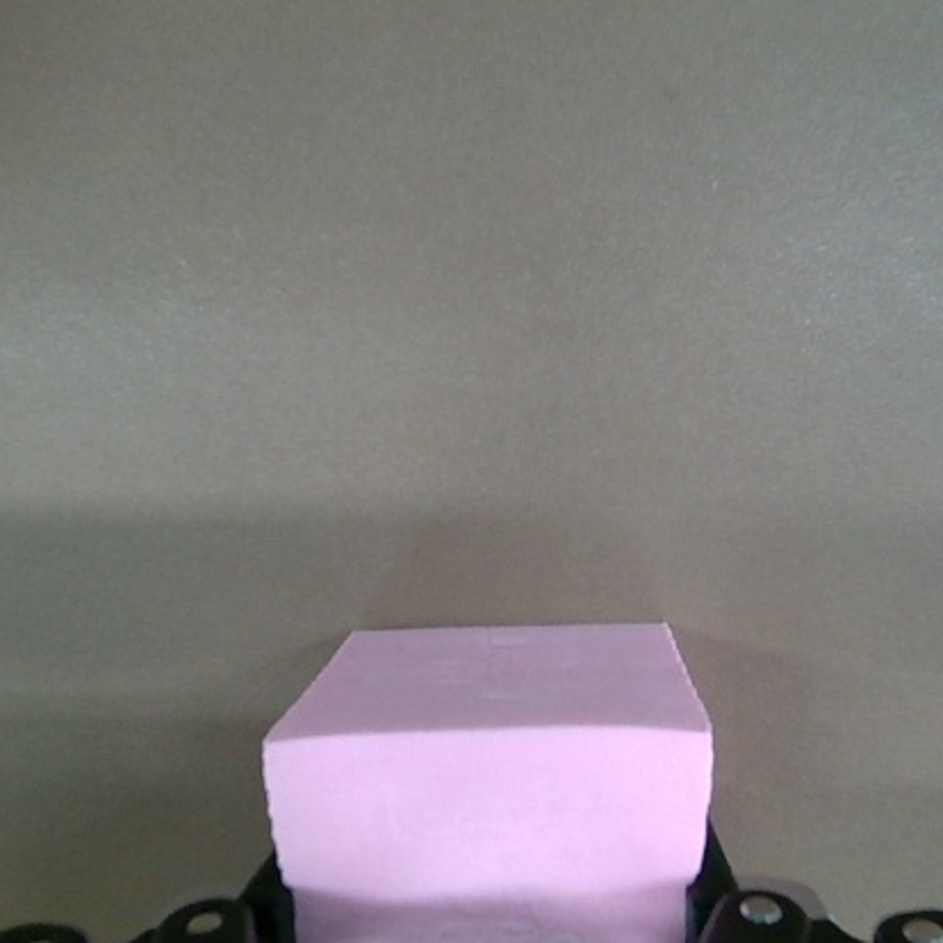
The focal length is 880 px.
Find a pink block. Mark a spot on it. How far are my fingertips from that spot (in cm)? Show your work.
Where the fingertips would meet: at (505, 828), depth ≈ 16.4 cm
Pink block: at (490, 793), depth ≈ 11.4 cm
Forward = object depth − fingertip depth = 11.4 − 16.4 = -5.0 cm
Right of the fingertips ≈ 0.1 cm
Down from the fingertips ≈ -2.3 cm
Straight-line distance = √(forward² + right² + down²) = √((-5.0)² + 0.1² + (-2.3)²) = 5.5 cm
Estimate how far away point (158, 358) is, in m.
0.173
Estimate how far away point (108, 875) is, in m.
0.185
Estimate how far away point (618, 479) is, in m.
0.173
